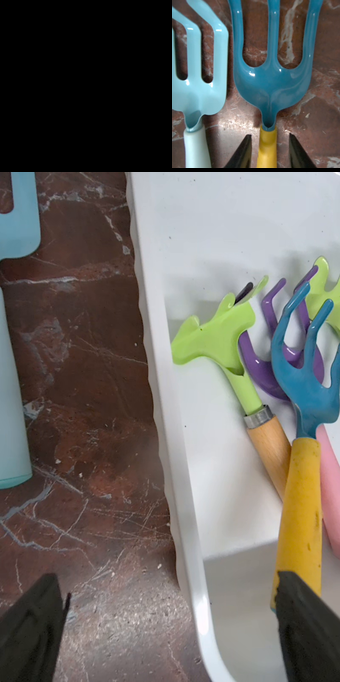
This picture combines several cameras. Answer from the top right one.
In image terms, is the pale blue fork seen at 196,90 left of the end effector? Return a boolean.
True

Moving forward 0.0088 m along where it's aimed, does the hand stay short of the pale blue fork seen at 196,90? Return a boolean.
True

